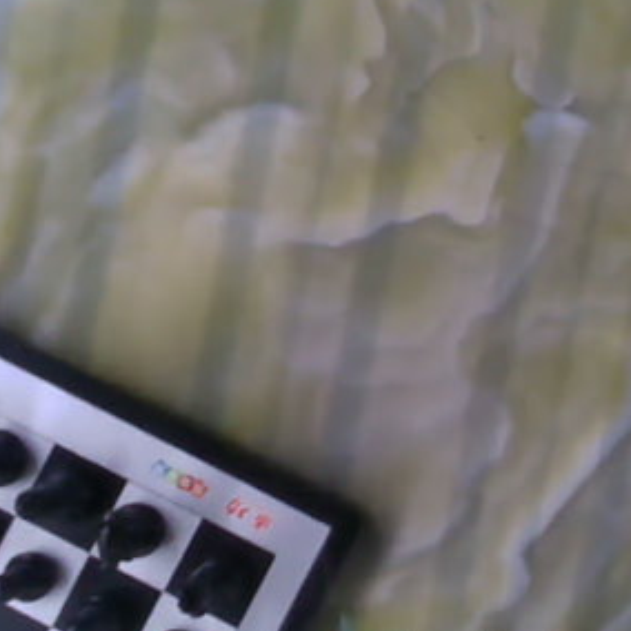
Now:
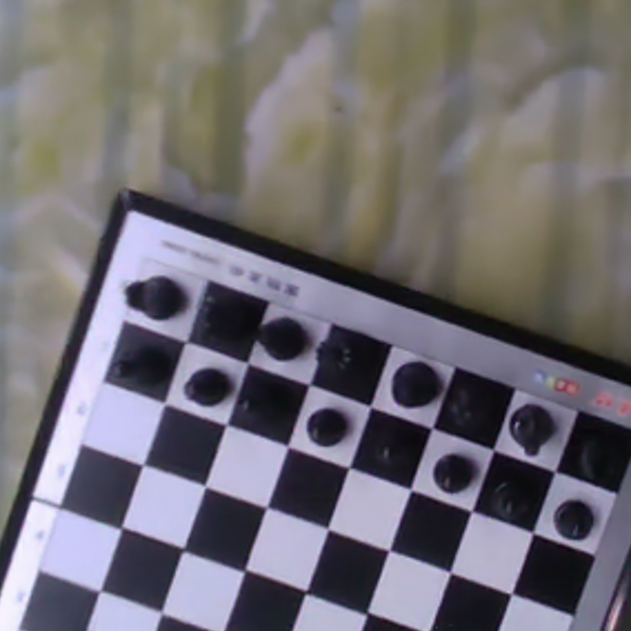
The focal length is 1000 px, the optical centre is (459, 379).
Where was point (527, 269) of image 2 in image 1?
[180, 335]
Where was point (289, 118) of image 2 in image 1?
out of view
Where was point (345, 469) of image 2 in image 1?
out of view
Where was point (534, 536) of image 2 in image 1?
out of view
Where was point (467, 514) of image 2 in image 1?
[44, 629]
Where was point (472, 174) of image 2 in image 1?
[128, 210]
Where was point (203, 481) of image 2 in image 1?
out of view
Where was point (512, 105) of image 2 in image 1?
[187, 135]
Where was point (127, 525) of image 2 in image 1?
out of view
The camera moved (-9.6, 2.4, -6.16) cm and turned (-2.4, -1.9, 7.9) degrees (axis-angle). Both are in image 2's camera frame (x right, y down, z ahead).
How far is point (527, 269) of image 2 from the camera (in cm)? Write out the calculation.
In image 1: (180, 335)
Lens distortion: small
Without the rotation = (180, 335) rotated by (2.4, 1.9, -7.9) degrees = (209, 330)
Shift in x = 209 - 527 = -318 px
Pixels from centre = 209 - 459 = -250 px
Depth = (focal length * move right - pixels from centre * move ahead) / shift = (1000 * (-9.6) - (-250) * (-6.16)) / (-318) = (-9600 - 1540) / (-318) = -11140 / (-318) = 35.0 cm
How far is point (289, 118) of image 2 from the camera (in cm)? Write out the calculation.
In image 1: out of view, so can't triangulate
Depth ~ 35.1 cm
